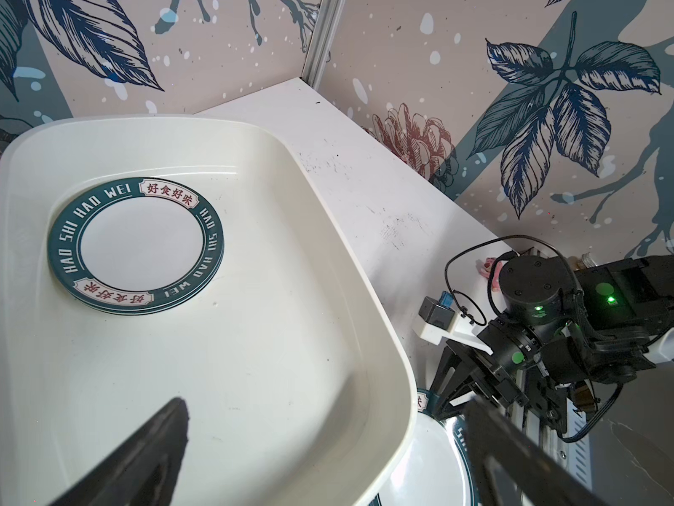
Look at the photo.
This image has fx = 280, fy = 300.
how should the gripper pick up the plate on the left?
gently, by the rim
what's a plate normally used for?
serving food
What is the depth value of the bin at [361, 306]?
14.4 inches.
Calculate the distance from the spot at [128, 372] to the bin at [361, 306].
10.4 inches.
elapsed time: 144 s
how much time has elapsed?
144 seconds have elapsed.
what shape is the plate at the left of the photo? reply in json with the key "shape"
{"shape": "round"}
